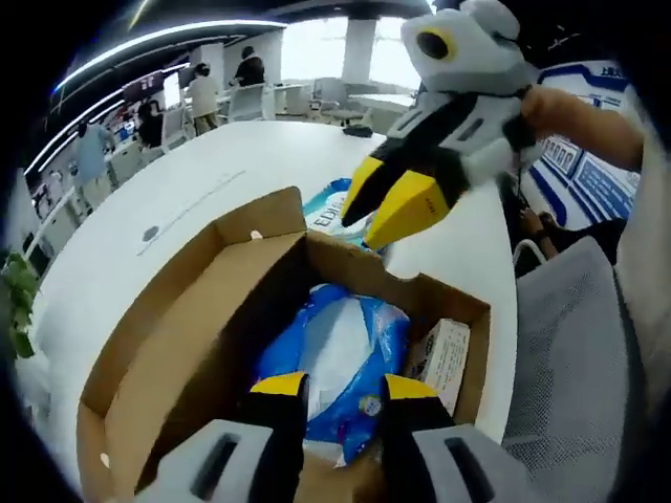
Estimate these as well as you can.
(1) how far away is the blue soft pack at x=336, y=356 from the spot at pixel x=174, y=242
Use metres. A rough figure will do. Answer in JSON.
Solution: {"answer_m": 0.32}
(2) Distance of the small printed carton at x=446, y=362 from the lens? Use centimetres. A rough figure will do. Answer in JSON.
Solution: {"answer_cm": 13}
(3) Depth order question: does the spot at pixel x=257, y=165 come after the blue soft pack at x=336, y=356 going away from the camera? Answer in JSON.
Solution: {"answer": true}
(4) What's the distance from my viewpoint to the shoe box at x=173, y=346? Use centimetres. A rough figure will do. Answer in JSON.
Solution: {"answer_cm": 12}
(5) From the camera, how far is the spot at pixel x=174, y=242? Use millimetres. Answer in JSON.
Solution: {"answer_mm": 272}
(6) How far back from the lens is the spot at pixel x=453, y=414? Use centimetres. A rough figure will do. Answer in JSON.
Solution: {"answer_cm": 11}
